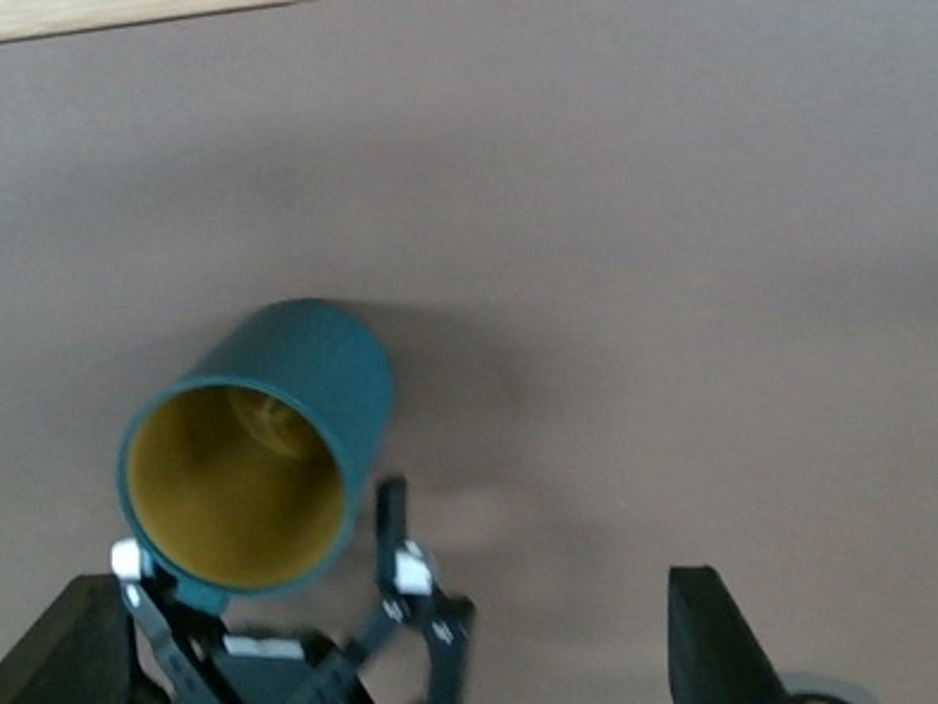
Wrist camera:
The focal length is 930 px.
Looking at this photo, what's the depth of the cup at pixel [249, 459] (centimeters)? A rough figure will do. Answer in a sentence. The cup at pixel [249, 459] is at a depth of 38cm.
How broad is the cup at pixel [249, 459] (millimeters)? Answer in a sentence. The true width of the cup at pixel [249, 459] is 79mm.
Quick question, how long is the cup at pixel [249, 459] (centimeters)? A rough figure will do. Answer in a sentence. A ruler laid along the cup at pixel [249, 459] would read about 12cm.
